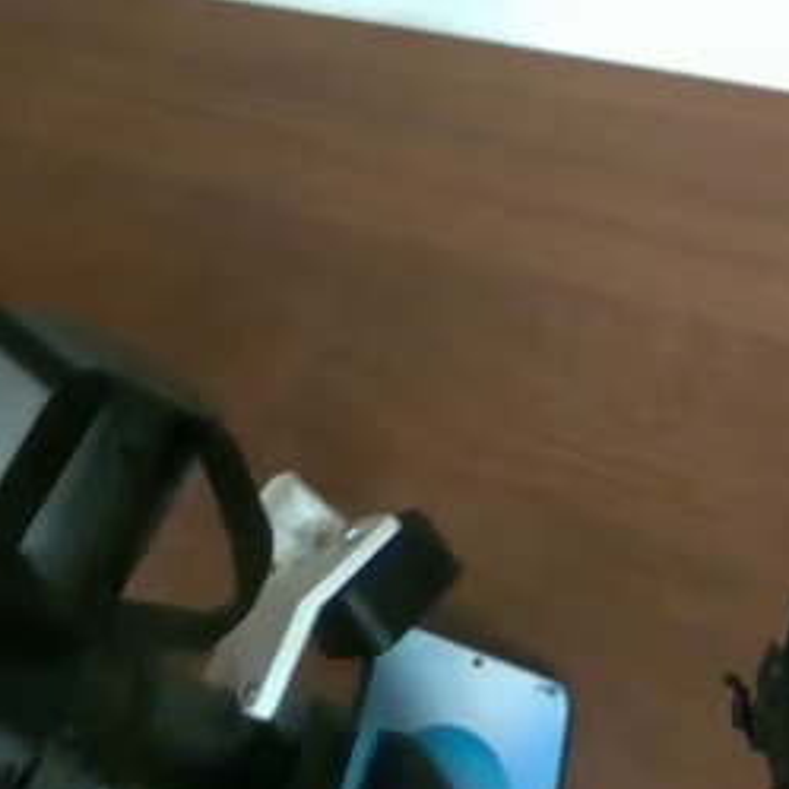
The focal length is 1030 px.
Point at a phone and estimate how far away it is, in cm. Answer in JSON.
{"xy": [461, 705], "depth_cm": 36.7}
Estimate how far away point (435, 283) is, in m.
0.499
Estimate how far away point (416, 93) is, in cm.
58.8
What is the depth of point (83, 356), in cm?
23.3
